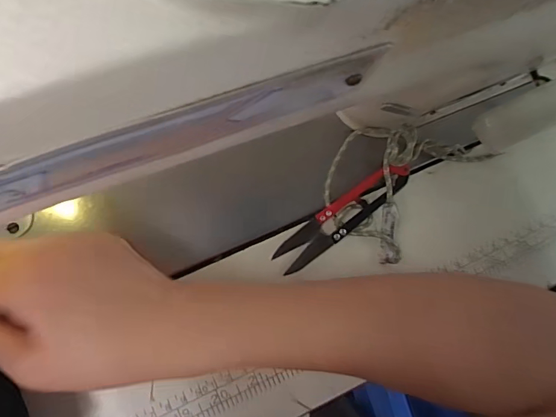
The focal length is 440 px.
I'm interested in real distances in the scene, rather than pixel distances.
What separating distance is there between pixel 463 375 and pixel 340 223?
0.115 meters

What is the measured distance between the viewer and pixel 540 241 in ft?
1.119

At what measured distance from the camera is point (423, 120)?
316mm

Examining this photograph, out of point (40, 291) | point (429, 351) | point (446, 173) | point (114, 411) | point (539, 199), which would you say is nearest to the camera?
point (40, 291)

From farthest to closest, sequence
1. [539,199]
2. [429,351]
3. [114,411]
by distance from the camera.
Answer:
1. [539,199]
2. [114,411]
3. [429,351]

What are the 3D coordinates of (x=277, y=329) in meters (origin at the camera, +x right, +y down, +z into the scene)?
(0.000, 0.066, 0.241)

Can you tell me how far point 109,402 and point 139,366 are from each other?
0.082 m

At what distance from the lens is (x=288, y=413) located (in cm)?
28.2

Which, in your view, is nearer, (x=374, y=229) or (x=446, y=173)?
(x=374, y=229)

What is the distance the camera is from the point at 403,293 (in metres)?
0.244

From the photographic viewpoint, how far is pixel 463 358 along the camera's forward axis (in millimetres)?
220

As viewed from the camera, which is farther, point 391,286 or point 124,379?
point 391,286

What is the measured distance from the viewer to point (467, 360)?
0.718ft

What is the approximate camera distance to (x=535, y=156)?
0.294 metres

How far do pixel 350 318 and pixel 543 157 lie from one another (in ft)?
0.525

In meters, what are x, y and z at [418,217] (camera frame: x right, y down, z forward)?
(0.168, 0.011, 0.529)

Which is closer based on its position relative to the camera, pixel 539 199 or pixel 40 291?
pixel 40 291

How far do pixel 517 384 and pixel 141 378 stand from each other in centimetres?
18.1

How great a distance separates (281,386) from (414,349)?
9.4 cm

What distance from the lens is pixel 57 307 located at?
205 millimetres

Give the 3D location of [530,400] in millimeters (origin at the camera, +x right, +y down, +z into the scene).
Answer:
(122, 92, 213)

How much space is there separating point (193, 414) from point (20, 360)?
0.382 feet

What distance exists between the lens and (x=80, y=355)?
208mm
